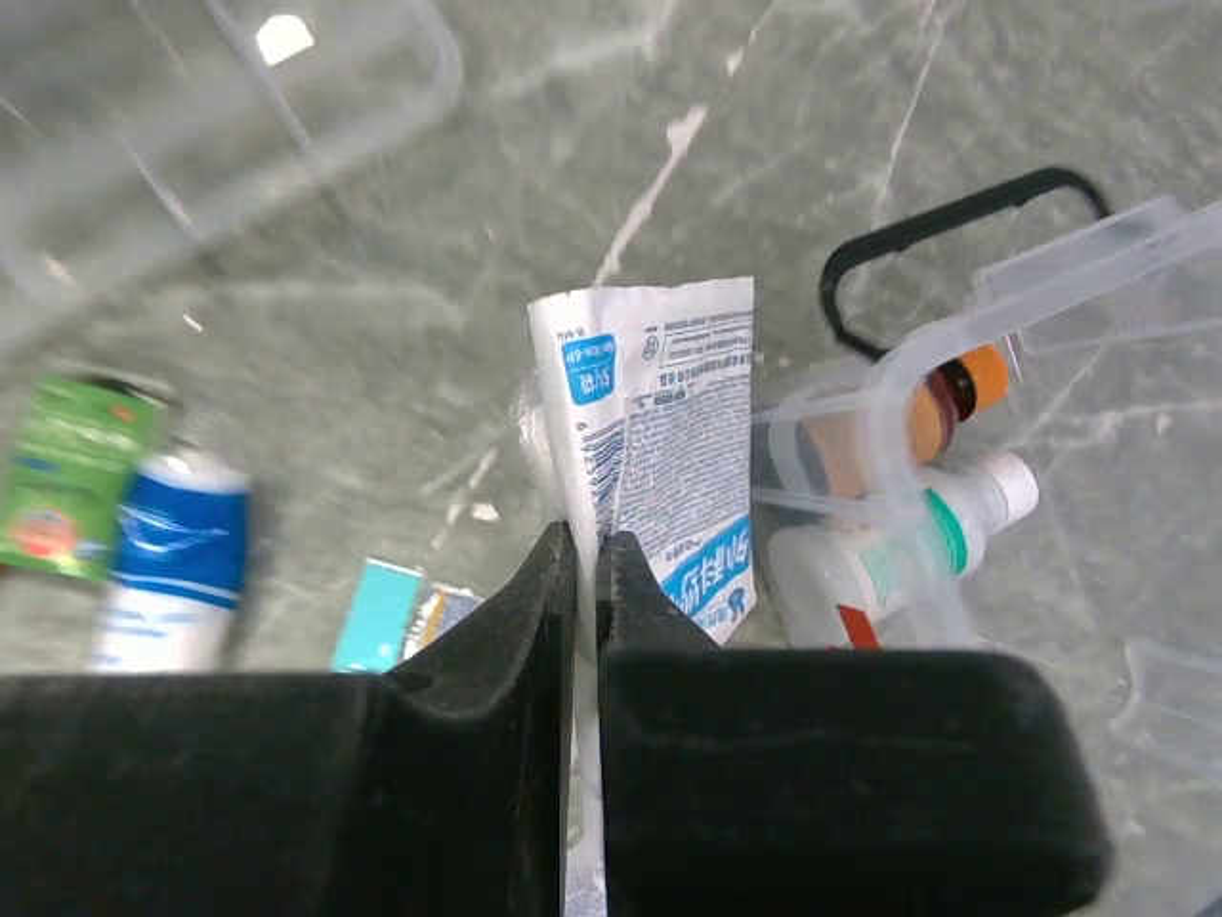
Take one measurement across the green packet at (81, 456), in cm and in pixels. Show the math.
Real size ~ 5.9 cm
Edge pixels: (50, 570), (104, 375)
Size in the image = sqrt((104 - 50)**2 + (570 - 375)**2) = 202 px
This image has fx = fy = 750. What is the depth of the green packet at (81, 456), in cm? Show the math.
Distance from the camera = focal length * real size / size in the image = 750 * 5.9 / 202 = 21.9 cm
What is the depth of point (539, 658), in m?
0.08
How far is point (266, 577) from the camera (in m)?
0.25
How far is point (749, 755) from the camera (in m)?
0.03
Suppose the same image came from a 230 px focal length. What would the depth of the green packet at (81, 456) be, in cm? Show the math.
Distance from the camera = focal length * real size / size in the image = 230 * 5.9 / 202 = 6.7 cm
